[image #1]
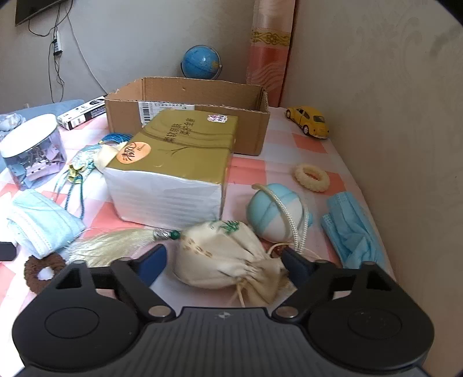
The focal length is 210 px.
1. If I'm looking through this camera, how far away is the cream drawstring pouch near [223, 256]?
~12.6 cm
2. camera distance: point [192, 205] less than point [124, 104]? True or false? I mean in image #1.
True
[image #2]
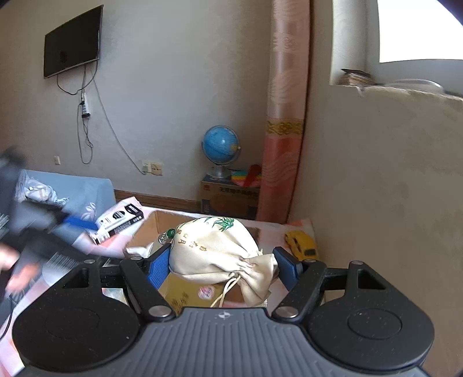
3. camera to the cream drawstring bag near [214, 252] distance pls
~12.4 cm
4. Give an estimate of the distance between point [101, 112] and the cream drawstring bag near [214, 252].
~160.8 cm
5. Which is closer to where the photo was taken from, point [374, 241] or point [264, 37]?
Point [374, 241]
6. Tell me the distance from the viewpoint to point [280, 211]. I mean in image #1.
~15.6 cm
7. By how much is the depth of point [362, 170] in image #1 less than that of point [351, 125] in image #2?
6.6 cm
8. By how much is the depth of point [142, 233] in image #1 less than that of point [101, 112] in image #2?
111.7 cm
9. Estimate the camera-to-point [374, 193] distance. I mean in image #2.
~24.1 cm
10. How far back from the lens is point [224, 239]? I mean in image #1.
~13.2 cm
